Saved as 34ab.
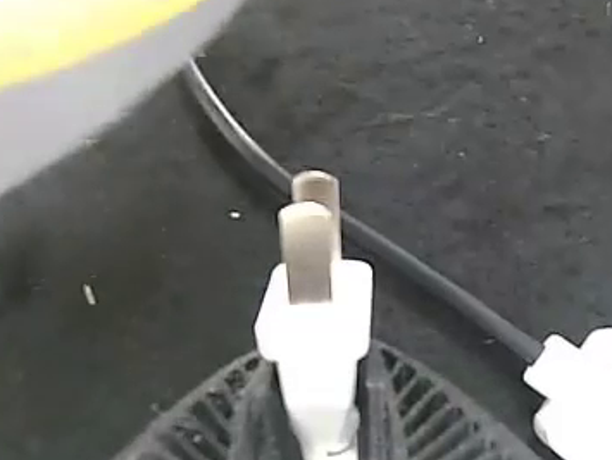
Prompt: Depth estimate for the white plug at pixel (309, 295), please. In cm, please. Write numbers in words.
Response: Eleven centimetres

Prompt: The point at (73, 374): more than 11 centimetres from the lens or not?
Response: Yes

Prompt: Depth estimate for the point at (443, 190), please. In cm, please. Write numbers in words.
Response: Seventeen centimetres

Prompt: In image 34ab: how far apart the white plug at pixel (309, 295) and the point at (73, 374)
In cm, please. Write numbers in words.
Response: Seven centimetres

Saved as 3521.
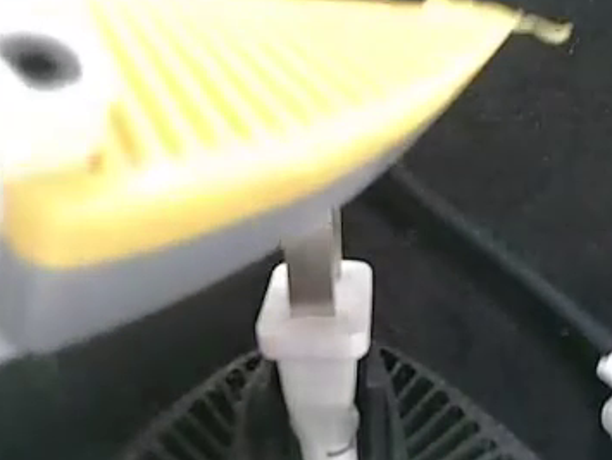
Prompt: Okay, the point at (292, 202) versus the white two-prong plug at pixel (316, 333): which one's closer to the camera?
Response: The point at (292, 202)

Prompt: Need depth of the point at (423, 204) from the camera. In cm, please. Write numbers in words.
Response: Seventeen centimetres

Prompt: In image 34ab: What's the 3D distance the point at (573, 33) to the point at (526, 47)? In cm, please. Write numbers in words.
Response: One centimetre

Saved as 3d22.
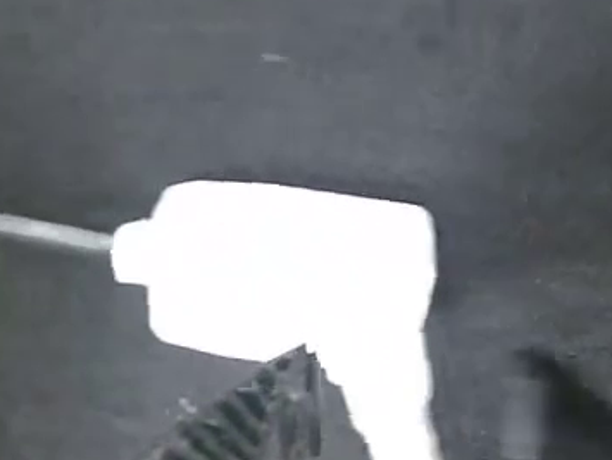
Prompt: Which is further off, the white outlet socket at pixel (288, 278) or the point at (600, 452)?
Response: The white outlet socket at pixel (288, 278)

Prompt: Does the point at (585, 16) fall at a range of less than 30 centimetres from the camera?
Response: Yes

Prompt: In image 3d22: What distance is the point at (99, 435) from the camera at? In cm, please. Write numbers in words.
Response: Twenty centimetres

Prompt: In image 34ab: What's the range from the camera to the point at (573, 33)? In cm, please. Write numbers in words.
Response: Seventeen centimetres

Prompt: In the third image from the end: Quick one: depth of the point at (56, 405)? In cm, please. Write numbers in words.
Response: Sixteen centimetres

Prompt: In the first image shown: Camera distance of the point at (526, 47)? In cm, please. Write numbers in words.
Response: Seventeen centimetres

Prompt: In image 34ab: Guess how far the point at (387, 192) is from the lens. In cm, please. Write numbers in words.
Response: Seventeen centimetres

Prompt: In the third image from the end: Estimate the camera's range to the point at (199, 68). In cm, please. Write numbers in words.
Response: Eighteen centimetres

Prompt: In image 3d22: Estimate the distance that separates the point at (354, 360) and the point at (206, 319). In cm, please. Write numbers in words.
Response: Three centimetres

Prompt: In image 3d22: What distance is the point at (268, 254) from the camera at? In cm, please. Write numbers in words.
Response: Fourteen centimetres

